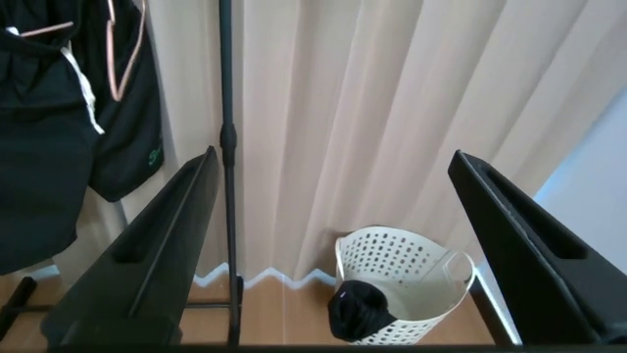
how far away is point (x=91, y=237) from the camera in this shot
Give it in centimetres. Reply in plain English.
Point (x=91, y=237) is at a depth of 106 centimetres.
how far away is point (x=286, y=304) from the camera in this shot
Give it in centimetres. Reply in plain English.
Point (x=286, y=304) is at a depth of 122 centimetres.
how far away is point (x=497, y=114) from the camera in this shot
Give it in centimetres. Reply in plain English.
Point (x=497, y=114) is at a depth of 87 centimetres.
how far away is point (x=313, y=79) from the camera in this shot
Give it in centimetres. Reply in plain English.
Point (x=313, y=79) is at a depth of 78 centimetres.
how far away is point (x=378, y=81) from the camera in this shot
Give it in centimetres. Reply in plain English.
Point (x=378, y=81) is at a depth of 78 centimetres.
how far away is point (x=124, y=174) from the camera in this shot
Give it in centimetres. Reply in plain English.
Point (x=124, y=174) is at a depth of 74 centimetres.
